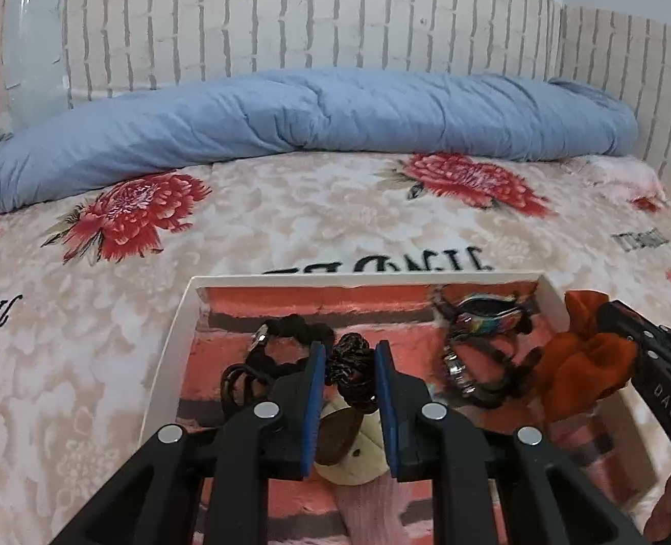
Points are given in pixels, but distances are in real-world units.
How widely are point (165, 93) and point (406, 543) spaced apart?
78.5cm

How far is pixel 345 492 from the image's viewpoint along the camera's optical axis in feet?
0.486

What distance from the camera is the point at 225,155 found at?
52.8 centimetres

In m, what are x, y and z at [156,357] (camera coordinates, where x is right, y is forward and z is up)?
(-0.143, 0.216, -0.067)

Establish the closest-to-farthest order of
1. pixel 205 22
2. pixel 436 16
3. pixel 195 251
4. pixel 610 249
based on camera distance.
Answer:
pixel 195 251 → pixel 610 249 → pixel 205 22 → pixel 436 16

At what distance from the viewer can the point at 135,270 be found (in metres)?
0.297

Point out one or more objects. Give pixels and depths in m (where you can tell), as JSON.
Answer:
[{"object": "bed", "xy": [93, 357], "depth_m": 0.205}, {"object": "dark cord", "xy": [352, 375]}, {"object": "pendant", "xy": [344, 445], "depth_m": 0.133}, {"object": "tray", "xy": [173, 351], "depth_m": 0.195}]

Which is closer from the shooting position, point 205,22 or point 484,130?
point 484,130

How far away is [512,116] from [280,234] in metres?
0.612

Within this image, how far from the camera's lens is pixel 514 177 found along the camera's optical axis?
1.787 feet

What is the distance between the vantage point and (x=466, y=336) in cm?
23.6

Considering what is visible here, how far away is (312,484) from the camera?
153 mm

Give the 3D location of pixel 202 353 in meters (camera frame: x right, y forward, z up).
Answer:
(-0.102, 0.221, -0.061)

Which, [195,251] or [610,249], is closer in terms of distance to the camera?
[195,251]

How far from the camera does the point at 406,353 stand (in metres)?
0.230

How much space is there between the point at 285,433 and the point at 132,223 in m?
0.419

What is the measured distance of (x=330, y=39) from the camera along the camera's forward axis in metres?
0.765

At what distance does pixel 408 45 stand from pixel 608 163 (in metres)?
0.709
